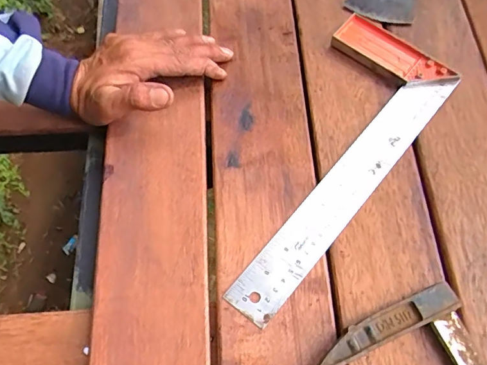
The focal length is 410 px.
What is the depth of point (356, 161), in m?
0.357
